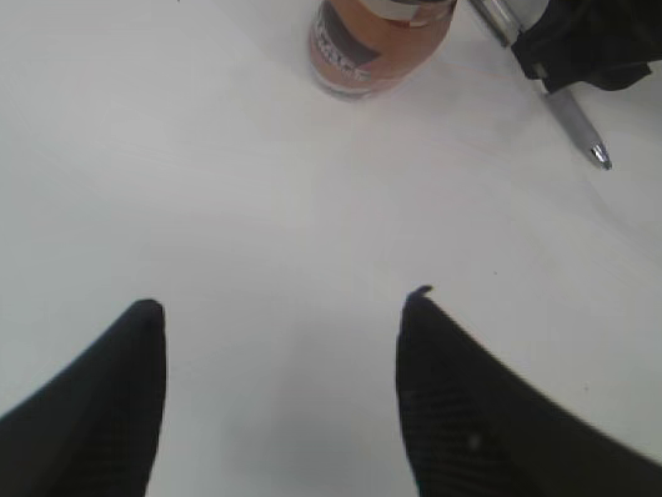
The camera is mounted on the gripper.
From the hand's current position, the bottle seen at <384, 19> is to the right.
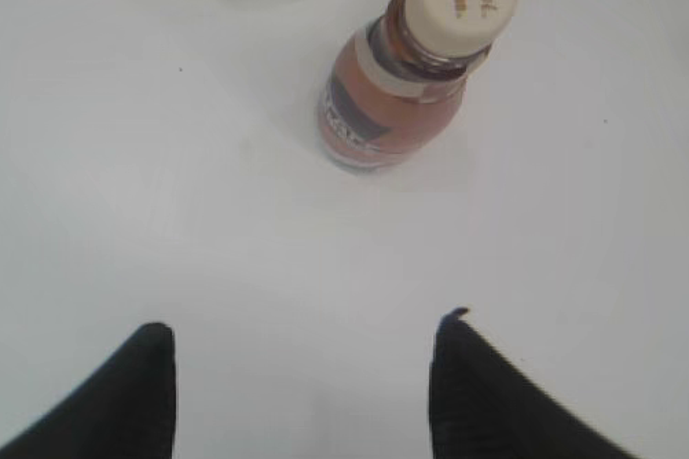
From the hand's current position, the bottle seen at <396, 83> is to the right.
